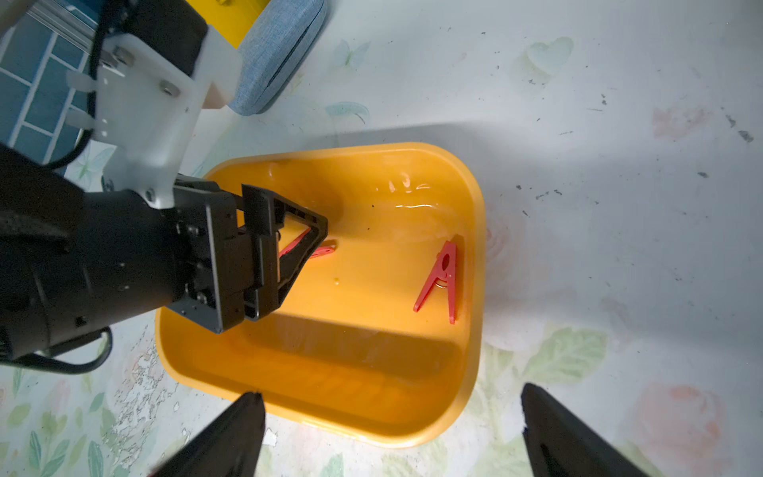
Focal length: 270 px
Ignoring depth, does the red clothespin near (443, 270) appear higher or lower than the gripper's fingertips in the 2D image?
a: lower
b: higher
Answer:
b
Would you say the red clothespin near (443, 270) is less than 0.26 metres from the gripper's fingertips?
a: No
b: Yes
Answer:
b
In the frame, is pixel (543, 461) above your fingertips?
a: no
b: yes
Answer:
a
